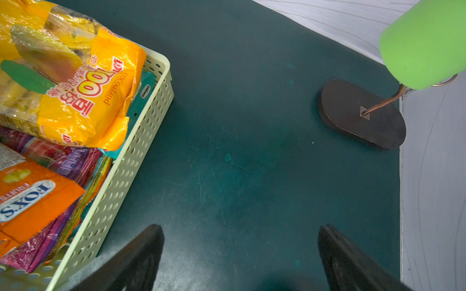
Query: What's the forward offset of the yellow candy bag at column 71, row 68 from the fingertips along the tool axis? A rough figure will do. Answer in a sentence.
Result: The approach-axis offset between the TCP and the yellow candy bag at column 71, row 68 is 14 centimeters.
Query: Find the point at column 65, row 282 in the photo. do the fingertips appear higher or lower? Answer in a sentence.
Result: The fingertips are higher in the photo.
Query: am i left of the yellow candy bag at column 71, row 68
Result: no
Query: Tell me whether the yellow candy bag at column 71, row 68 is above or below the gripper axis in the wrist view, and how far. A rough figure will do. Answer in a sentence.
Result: Measured in the wrist cam image, the yellow candy bag at column 71, row 68's vertical distance from the end effector's aim line is 8 centimeters up.
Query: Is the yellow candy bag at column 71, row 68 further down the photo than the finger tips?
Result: No.
